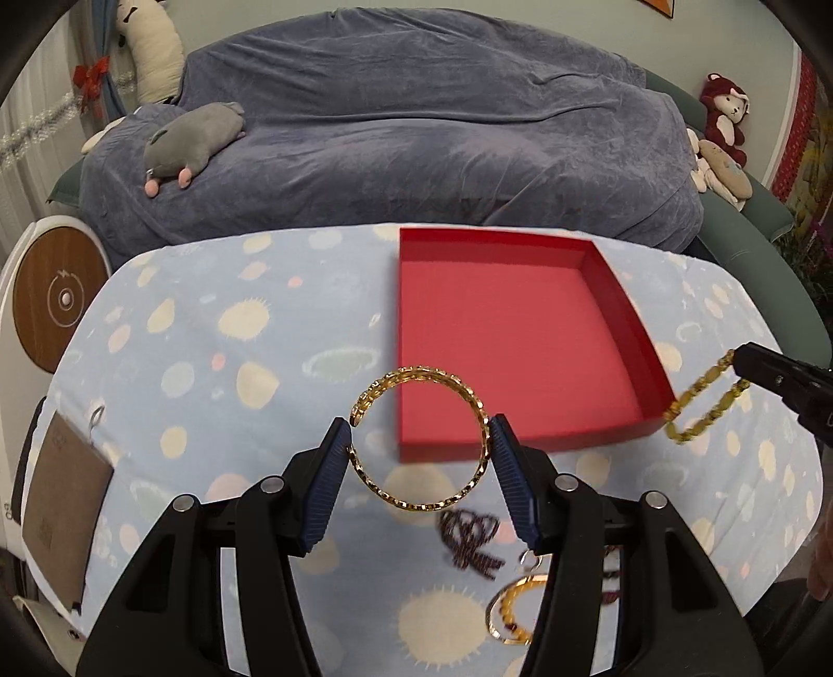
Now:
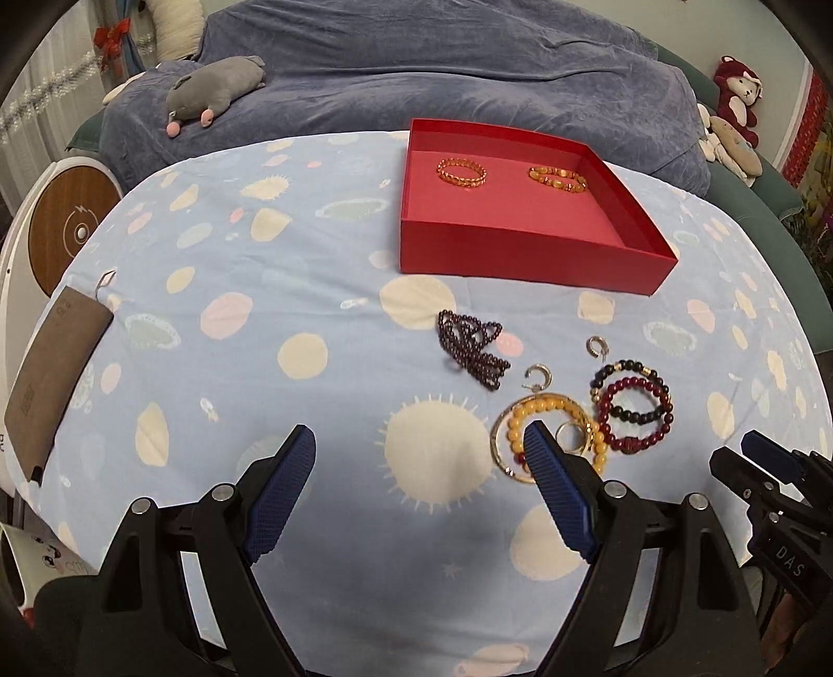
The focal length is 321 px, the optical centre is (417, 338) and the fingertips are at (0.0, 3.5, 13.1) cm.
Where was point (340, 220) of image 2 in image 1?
[330, 382]
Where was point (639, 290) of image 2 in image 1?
[637, 437]
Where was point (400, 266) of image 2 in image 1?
[399, 456]
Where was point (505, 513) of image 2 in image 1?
[496, 664]
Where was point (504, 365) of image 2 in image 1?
[501, 562]
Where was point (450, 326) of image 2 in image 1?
[451, 526]
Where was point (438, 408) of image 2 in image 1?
[442, 596]
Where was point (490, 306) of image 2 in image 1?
[488, 494]
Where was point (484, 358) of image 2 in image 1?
[482, 557]
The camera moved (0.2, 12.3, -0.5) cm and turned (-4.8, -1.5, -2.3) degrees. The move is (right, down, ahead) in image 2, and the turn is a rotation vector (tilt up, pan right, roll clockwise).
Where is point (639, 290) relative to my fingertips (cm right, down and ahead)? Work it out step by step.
Same point in image 1: (637, 437)
Lens distortion: too large to triangulate
Depth by eye ≈ 24.2 cm
Right of the camera ≈ 20.4 cm
Down from the camera ≈ -4.4 cm
Offset = (right, down, depth) − fingertips = (20.4, -4.4, 24.2) − (0.0, 3.5, 13.1) = (20.4, -7.9, 11.1) cm
Between the fingers? no
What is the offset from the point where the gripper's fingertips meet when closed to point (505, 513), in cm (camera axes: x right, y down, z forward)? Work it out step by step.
Same point in image 1: (496, 664)
Lens distortion: too large to triangulate
Depth by eye ≈ 15.3 cm
Right of the camera ≈ 4.9 cm
Down from the camera ≈ 9.6 cm
Offset = (right, down, depth) − fingertips = (4.9, 9.6, 15.3) − (0.0, 3.5, 13.1) = (4.9, 6.1, 2.2) cm
Between the fingers? no
